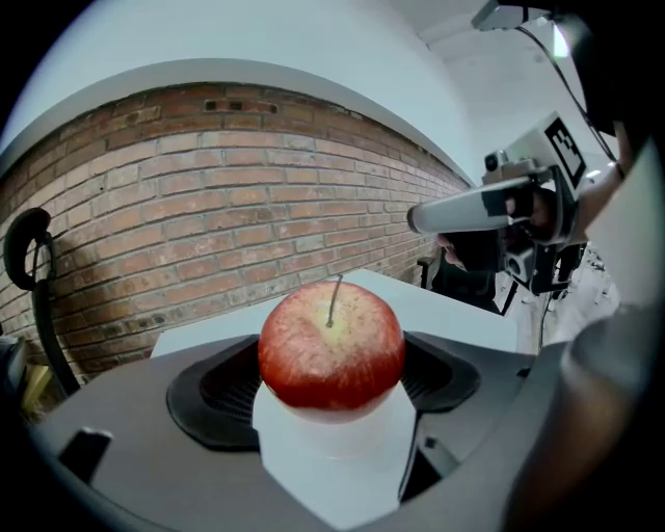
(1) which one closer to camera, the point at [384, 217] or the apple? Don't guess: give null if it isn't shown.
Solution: The apple
